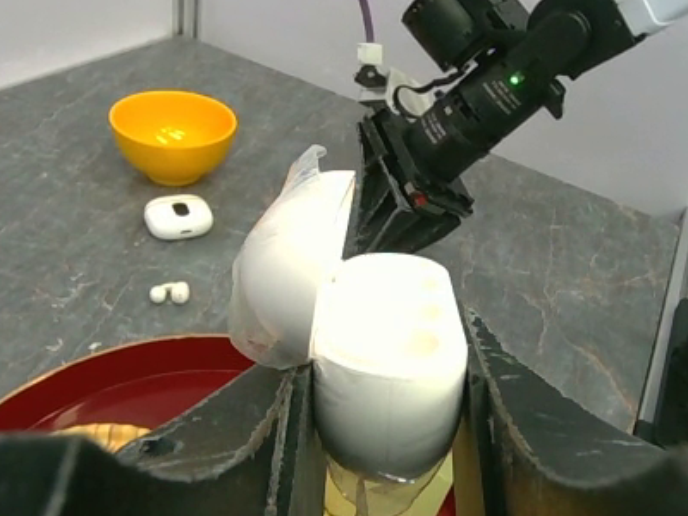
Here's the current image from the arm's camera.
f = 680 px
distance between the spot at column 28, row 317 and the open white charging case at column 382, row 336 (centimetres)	44.3
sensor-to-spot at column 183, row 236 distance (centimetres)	57.2
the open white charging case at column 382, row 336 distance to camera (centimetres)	10.4
